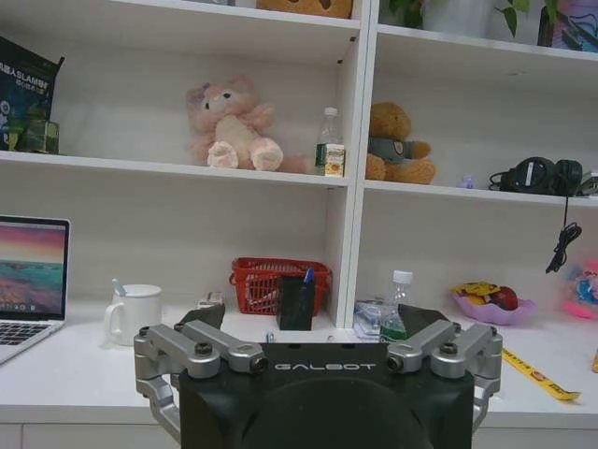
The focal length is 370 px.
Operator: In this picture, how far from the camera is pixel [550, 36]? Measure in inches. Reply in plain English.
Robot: The estimated depth of pixel [550, 36] from the camera is 36.2 inches.
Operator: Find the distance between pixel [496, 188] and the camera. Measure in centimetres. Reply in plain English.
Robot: In this image, the depth of pixel [496, 188] is roughly 107.3 centimetres.
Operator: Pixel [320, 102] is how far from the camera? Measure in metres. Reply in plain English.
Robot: From where the picture was taken, pixel [320, 102] is about 1.032 metres away.
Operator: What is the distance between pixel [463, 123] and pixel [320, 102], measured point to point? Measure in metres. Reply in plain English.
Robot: The 3D distance between pixel [463, 123] and pixel [320, 102] comes to 0.436 metres.
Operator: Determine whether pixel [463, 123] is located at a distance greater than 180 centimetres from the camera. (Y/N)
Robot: N
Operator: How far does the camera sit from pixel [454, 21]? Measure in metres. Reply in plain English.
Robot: The depth of pixel [454, 21] is 0.842 metres.
